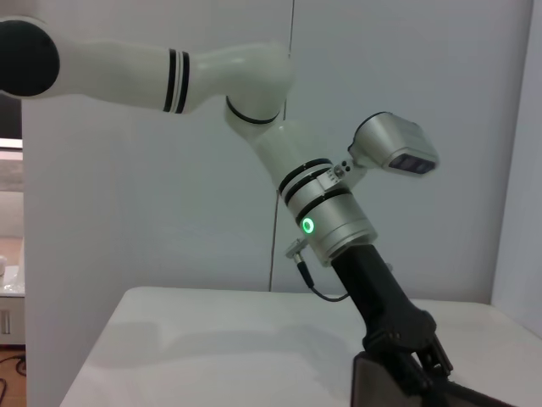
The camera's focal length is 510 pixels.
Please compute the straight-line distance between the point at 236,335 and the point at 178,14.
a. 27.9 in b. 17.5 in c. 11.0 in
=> b
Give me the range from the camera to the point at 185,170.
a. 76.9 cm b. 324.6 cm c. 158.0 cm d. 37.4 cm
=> a
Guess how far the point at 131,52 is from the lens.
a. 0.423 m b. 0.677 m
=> a
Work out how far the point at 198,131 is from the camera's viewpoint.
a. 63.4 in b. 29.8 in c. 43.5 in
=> b
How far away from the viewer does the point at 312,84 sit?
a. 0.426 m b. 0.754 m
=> b
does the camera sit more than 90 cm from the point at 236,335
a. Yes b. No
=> b
